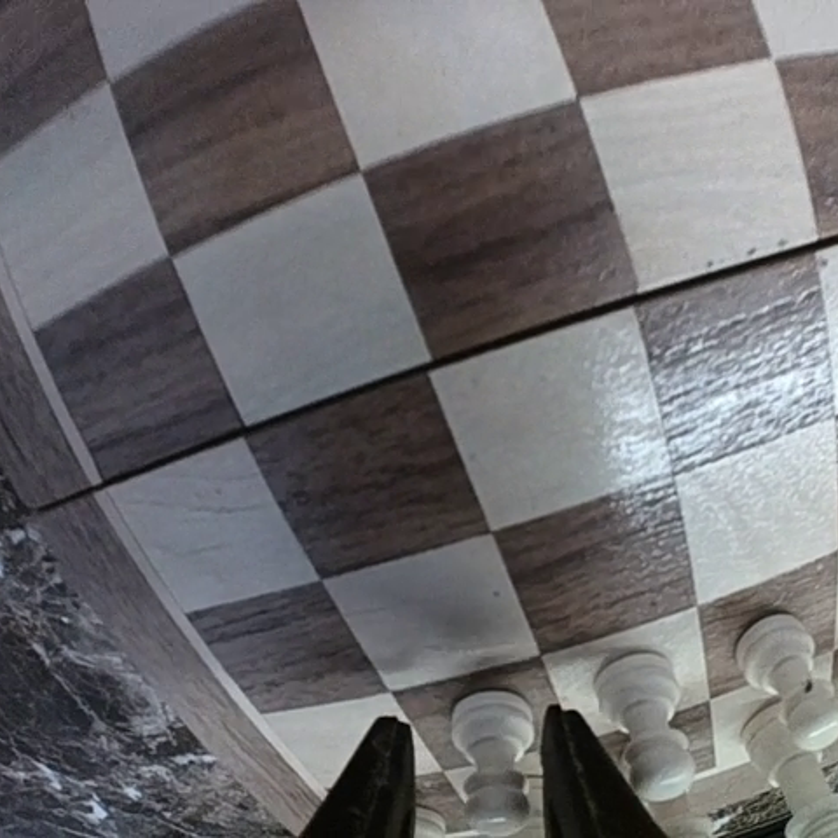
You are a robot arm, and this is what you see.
1. What forward advance puts the fingertips level with the pawn at pixel [493, 723]? A rough figure will do. Spell it out.
One centimetre.
2. am I lined up on the pawn at pixel [493, 723] to within 2 centimetres
(Y/N)
Y.
